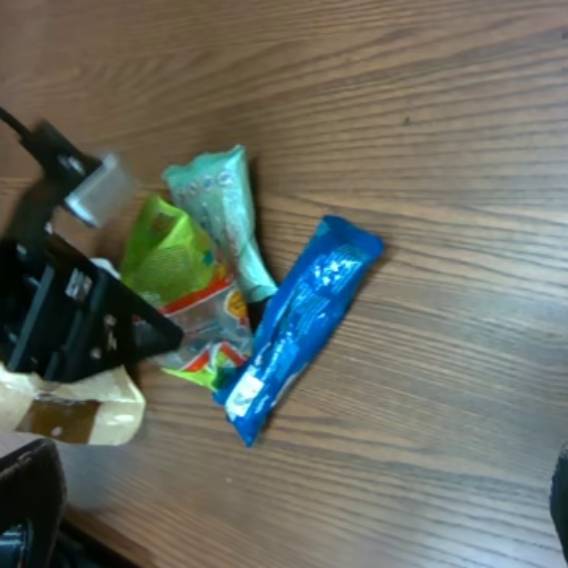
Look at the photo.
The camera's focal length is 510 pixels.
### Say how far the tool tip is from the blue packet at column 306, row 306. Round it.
Around 26 cm.

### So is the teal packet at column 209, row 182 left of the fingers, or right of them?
Left.

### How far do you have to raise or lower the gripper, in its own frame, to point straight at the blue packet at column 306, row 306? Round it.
Down by 9 cm.

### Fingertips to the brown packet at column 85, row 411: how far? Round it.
Around 44 cm.

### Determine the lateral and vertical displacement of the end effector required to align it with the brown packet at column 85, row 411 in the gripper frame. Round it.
Left by 21 cm, down by 24 cm.

